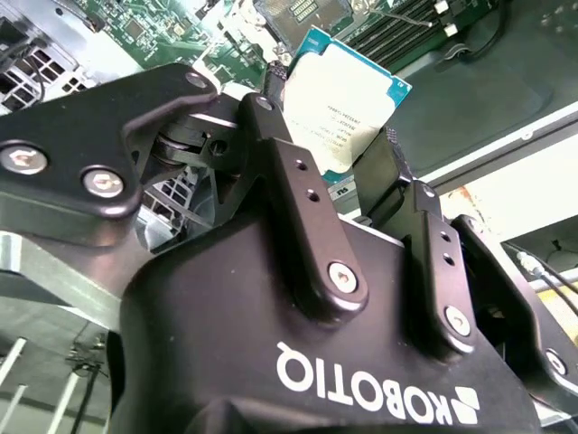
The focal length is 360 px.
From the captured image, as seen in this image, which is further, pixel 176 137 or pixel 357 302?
pixel 176 137

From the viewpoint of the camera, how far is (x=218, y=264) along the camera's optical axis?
70 millimetres

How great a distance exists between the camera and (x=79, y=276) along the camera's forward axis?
68mm

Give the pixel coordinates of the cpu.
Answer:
(349, 96)

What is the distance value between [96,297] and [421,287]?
72 mm

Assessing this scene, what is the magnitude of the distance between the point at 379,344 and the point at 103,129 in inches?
2.92

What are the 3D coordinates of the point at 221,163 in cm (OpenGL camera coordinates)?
(-2.3, 1.7, -12.5)

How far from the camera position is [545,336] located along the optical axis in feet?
0.31

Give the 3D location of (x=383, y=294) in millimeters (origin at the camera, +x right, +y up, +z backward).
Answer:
(22, -19, -84)

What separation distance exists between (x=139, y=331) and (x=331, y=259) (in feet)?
0.12

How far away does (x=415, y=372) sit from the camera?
7.4cm

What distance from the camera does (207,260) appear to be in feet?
0.23

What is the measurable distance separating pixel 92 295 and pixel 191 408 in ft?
0.10

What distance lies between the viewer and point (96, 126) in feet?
0.25

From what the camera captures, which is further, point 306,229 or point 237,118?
point 237,118

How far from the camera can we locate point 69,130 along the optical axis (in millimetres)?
72

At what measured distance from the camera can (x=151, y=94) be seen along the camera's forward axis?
0.09 meters
